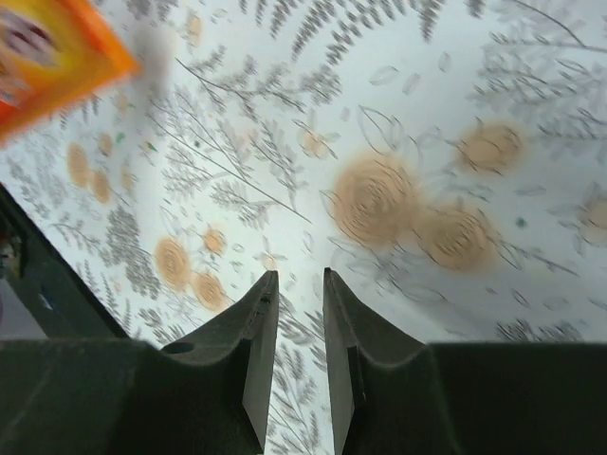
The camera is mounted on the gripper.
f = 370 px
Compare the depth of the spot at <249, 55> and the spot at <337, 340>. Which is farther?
I think the spot at <249, 55>.
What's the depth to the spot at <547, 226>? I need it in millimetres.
Roughly 139 mm.
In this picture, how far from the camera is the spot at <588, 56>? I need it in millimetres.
Depth: 123 mm.
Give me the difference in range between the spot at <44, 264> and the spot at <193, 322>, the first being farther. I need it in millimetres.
Close to 154 mm.
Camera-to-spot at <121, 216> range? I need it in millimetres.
Roughly 309 mm from the viewpoint.
